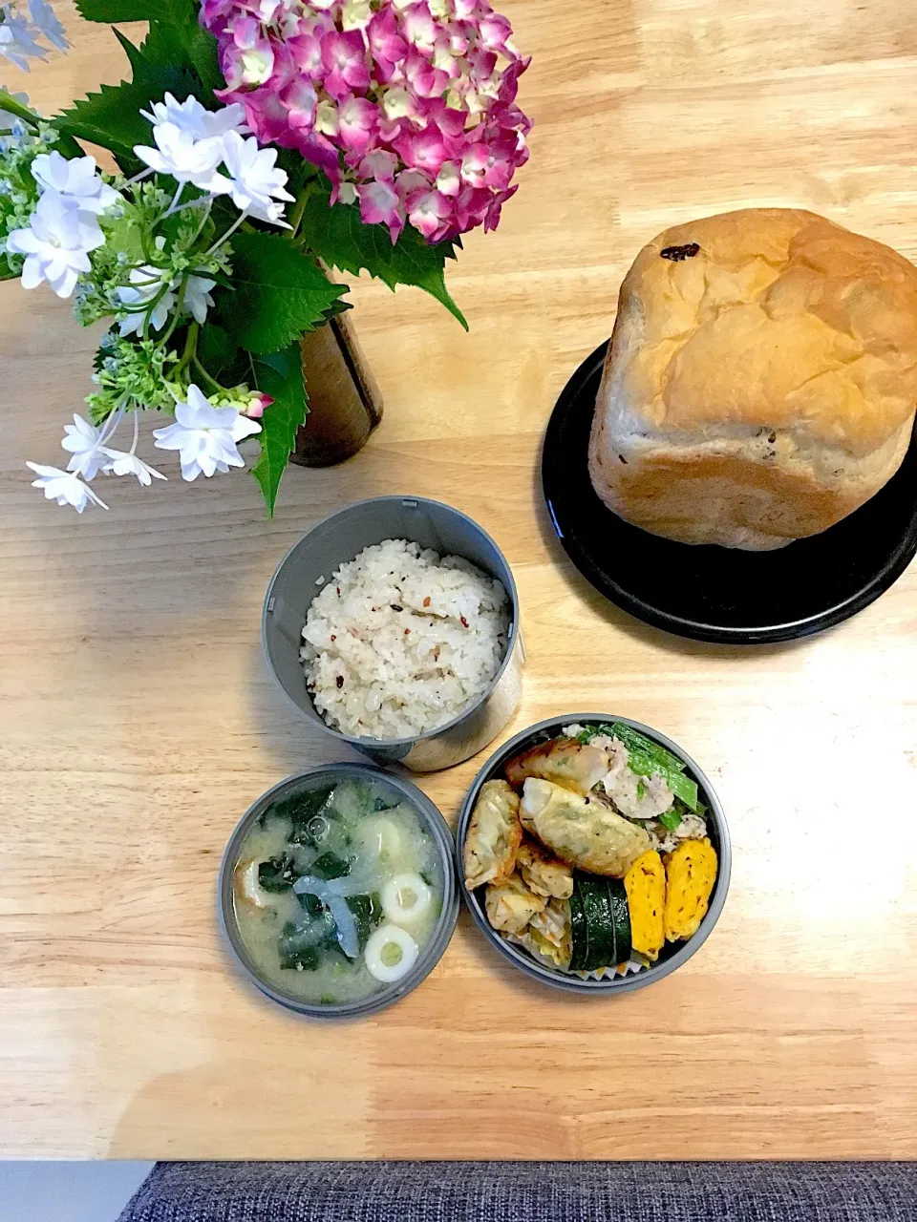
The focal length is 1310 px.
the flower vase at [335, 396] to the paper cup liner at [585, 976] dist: 27.1 cm
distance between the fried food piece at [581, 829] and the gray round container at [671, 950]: 6.6 cm
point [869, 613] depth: 59.2 cm
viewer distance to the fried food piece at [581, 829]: 52.8 cm
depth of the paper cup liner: 53.8 cm
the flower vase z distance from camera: 58.4 cm
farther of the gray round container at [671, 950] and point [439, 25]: the gray round container at [671, 950]
